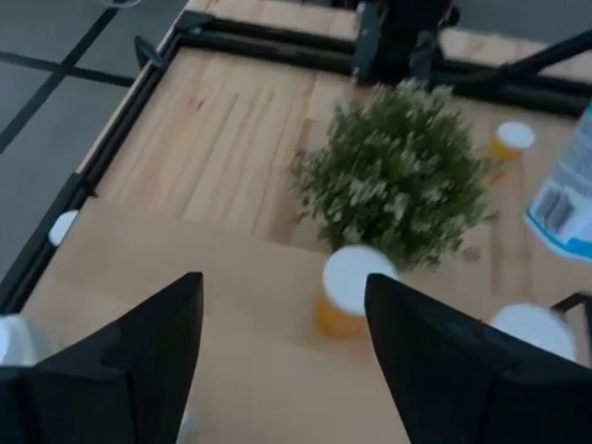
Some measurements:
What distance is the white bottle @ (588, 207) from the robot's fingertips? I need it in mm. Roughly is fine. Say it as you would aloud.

One hundred thirty-four millimetres

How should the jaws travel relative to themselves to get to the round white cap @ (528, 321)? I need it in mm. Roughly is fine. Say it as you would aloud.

One hundred fifty-two millimetres to the right, seventy-nine millimetres down, one hundred six millimetres forward

